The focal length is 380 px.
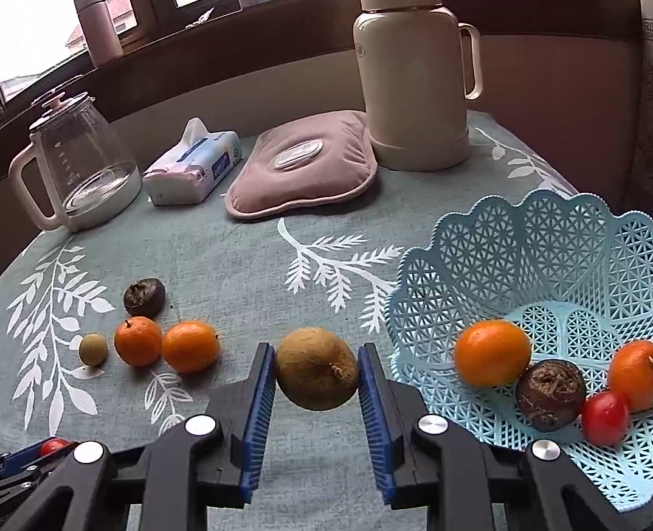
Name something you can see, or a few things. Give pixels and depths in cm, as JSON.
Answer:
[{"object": "brown-green fruit", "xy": [316, 376], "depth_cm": 10.9}, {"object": "blue basket", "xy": [561, 241], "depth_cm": 23.4}]

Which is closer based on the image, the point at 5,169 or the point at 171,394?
the point at 171,394

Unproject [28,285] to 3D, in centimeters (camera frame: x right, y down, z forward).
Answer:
(-40.1, 2.8, 38.7)

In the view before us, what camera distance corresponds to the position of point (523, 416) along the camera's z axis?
17.4 cm

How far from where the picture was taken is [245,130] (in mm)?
641

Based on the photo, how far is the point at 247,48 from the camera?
552 mm

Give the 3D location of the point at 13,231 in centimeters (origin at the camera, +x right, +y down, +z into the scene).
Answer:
(-80.3, -8.6, 70.8)

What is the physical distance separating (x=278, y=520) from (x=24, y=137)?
877mm

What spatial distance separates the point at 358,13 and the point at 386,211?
16.08 inches

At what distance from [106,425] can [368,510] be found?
0.193 metres

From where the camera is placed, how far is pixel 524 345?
0.178 m

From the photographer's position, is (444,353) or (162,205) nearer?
(444,353)

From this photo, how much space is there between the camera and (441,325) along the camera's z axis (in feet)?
0.710

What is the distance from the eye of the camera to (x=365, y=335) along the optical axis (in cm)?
24.7

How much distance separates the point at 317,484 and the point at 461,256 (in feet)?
0.549

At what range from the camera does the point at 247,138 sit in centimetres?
60.2

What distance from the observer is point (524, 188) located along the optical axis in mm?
328

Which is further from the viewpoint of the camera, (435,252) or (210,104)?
(210,104)
